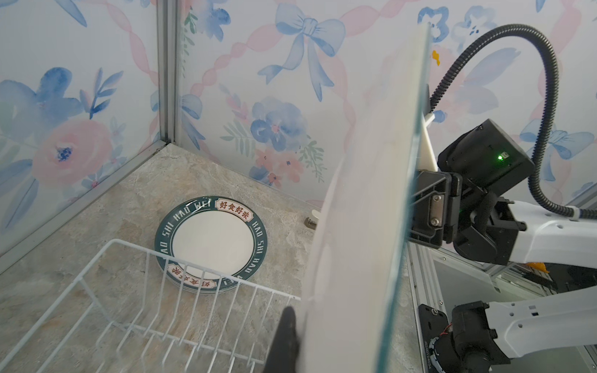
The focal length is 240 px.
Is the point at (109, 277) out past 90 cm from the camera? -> No
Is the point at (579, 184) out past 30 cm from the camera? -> Yes
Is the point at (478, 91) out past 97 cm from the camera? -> No
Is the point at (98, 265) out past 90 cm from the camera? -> No
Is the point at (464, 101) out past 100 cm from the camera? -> No
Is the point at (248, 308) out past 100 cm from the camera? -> No
